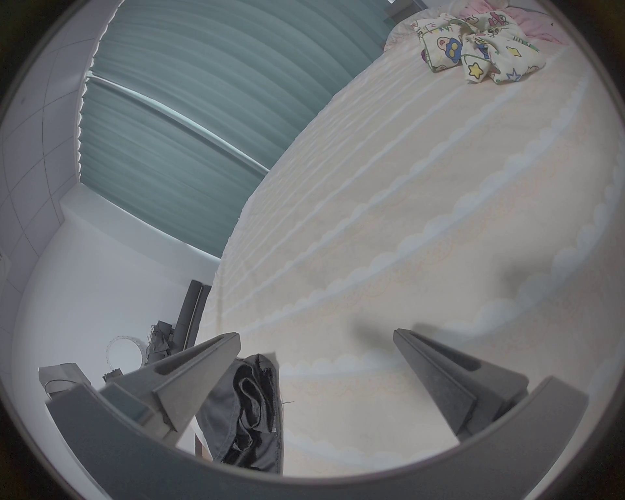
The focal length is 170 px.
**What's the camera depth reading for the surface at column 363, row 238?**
17.3 cm

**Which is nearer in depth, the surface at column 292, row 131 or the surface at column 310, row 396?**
the surface at column 310, row 396

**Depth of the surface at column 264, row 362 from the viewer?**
18.2 cm

